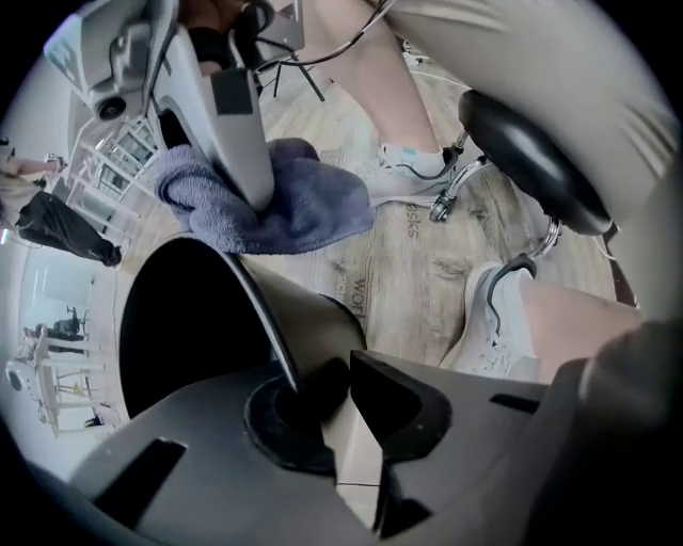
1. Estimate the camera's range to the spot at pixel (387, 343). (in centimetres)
About 27.0 cm.
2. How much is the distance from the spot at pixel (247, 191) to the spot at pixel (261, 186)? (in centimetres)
They're about 1.0 cm apart.
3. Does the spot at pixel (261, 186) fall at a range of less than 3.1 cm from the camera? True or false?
false
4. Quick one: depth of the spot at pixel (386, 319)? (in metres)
It's about 0.282 m away.
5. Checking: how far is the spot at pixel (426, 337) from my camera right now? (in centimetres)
That's 26.1 cm.
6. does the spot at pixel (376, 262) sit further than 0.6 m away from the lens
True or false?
false
